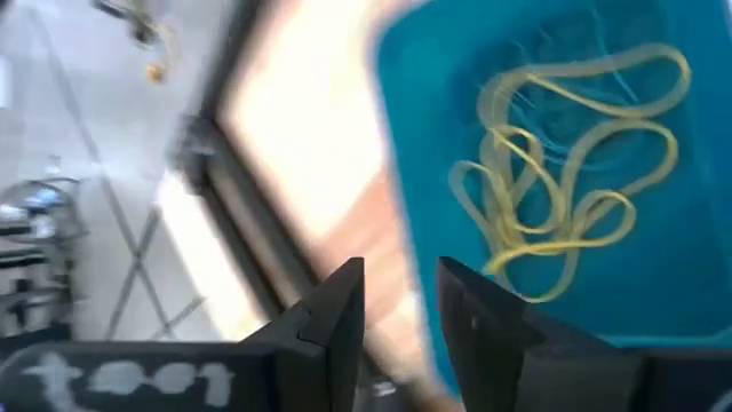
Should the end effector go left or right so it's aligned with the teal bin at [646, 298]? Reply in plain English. Horizontally, the teal bin is offset from the gripper to the right.
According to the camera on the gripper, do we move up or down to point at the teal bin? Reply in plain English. To face the teal bin head-on, the arm should shift in its camera frame down.
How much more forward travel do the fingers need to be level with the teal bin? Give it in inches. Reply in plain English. The gripper's remaining advance to be level with the teal bin is 2.0 in.
